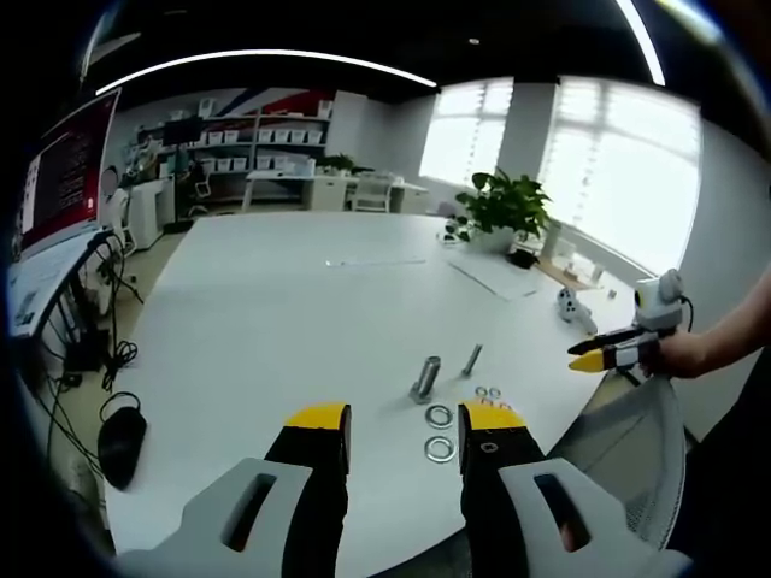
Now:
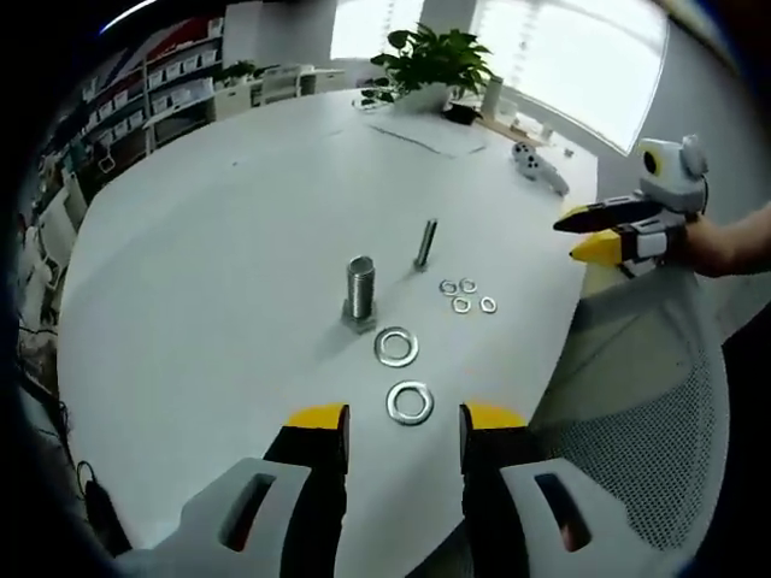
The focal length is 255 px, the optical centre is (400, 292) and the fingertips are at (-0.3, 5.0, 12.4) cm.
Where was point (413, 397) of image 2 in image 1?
[442, 446]
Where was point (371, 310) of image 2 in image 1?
[430, 391]
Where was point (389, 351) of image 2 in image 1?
[435, 418]
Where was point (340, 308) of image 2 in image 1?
[410, 387]
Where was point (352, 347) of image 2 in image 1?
[411, 411]
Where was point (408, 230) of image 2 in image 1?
[463, 350]
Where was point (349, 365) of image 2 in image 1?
[407, 420]
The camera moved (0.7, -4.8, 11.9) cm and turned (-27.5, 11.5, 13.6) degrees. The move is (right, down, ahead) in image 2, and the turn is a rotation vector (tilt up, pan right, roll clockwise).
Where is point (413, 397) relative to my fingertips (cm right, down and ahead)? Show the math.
Same point in image 1: (442, 446)
Lens distortion: too large to triangulate
Estimated depth ≈ 18.4 cm
Right of the camera ≈ 1.0 cm
Down from the camera ≈ 8.1 cm
Offset = (right, down, depth) − fingertips = (1.0, 8.1, 18.4) − (-0.3, 5.0, 12.4) = (1.3, 3.1, 6.0) cm
Between the fingers? no
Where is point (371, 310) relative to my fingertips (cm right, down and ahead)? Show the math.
Same point in image 1: (430, 391)
Lens distortion: too large to triangulate
Estimated depth ≈ 20.4 cm
Right of the camera = (x − centre x) × depth ÷ focal length = (371 − 400) × 20.4 ÷ 255 = -2.3 cm
Down from the camera = (y − centre y) × depth ÷ focal length = (310 − 292) × 20.4 ÷ 255 = 1.4 cm
Offset = (right, down, depth) − fingertips = (-2.3, 1.4, 20.4) − (-0.3, 5.0, 12.4) = (-2.0, -3.6, 8.0) cm
Between the fingers? no
